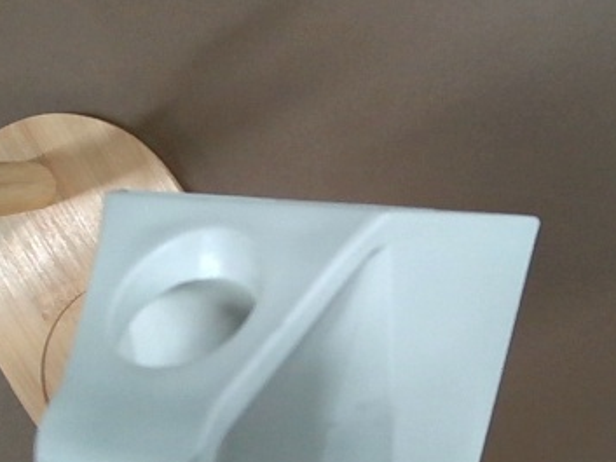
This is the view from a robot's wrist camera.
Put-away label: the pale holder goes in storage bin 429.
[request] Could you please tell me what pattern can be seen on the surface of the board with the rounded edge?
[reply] Fine, streaky wood grain
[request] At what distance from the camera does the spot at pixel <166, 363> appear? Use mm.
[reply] around 104 millimeters
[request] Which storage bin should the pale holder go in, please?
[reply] Bin 429
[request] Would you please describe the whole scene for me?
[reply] A pale, glossy object with a round opening and a slanted divider fills the lower middle of the view. Behind it on the left is a tan board with a rounded edge and a peg-like piece on it. Both are seen against a plain brown surface.
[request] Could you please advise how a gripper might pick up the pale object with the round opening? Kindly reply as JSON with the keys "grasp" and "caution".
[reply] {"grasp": "Close the jaws gently on one of its thin upper edges", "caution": "Its surface looks smooth, so check that it isn't slipping before lifting"}
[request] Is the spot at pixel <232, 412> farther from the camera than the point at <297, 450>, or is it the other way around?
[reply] the point at <297, 450>
